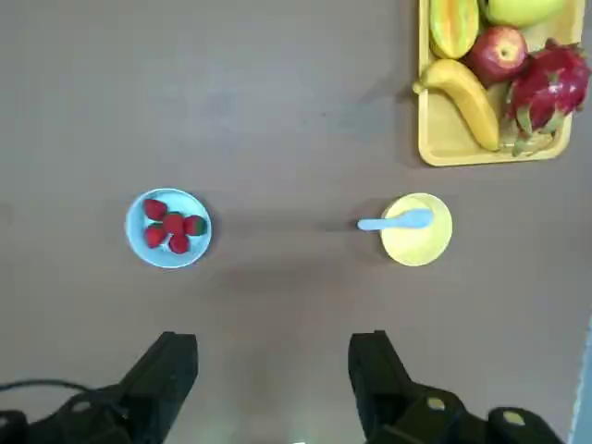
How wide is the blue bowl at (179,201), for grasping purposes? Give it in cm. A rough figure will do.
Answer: 12 centimetres
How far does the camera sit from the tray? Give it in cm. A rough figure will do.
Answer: 59 centimetres
